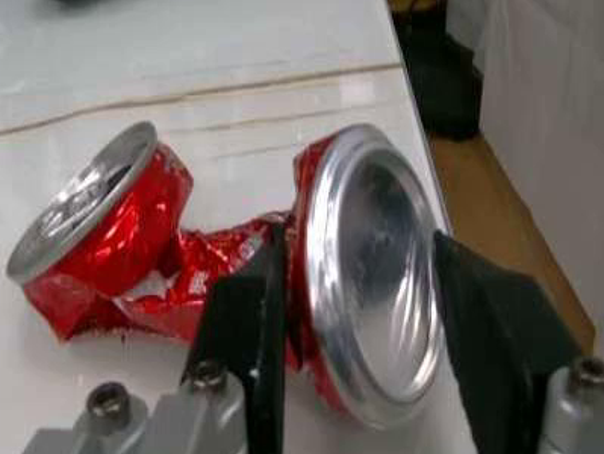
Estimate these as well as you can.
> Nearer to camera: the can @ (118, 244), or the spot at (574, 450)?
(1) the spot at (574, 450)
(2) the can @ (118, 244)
(1)
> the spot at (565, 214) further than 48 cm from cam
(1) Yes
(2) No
(1)
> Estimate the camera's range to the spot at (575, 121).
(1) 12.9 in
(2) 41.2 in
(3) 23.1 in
(2)
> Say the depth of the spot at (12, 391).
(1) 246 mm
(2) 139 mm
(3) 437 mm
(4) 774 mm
(2)
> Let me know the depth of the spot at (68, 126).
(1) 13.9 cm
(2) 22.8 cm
(2)
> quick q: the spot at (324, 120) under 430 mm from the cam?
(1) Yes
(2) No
(1)
